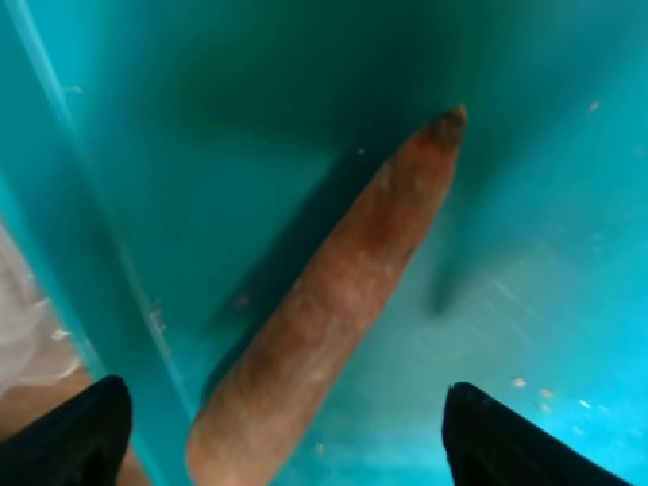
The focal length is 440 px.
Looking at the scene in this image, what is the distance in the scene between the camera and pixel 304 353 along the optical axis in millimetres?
93

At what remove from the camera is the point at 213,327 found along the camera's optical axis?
0.121 meters

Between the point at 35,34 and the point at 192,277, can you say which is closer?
the point at 35,34

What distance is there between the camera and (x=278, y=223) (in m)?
0.100

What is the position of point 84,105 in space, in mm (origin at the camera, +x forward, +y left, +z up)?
(91, 52, 30)

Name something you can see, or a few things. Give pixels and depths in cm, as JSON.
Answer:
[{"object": "carrot", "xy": [327, 304], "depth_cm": 9.0}]

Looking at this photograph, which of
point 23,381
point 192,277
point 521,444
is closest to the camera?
point 521,444

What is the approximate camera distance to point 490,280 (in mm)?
101

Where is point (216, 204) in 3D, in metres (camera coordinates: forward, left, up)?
(0.099, 0.025, 0.009)

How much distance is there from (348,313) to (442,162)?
34mm

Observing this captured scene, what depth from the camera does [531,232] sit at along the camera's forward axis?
94 millimetres

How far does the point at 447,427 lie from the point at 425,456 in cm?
4.9

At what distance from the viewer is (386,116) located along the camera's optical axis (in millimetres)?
84

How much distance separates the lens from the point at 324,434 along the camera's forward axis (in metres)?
0.140

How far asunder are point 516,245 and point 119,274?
0.097 metres

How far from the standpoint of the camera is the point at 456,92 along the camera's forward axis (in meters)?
0.081

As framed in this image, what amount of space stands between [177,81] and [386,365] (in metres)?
0.087

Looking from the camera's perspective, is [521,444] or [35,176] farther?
[35,176]
